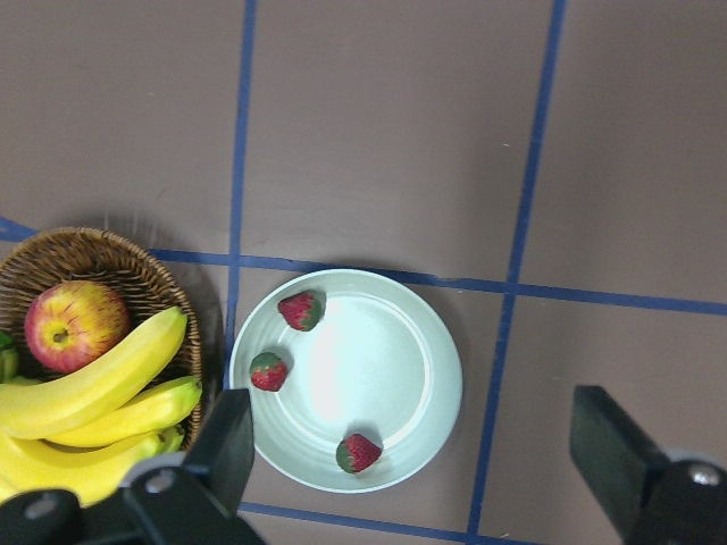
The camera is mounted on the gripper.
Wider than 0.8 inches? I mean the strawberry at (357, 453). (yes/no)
yes
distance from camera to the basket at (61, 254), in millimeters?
I'd say 453 millimeters.
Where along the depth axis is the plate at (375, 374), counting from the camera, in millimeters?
The depth is 461 millimeters.
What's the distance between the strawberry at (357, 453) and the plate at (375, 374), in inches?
About 2.7 inches, straight-line.
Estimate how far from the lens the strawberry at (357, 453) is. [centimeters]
About 45.2 centimeters from the camera.
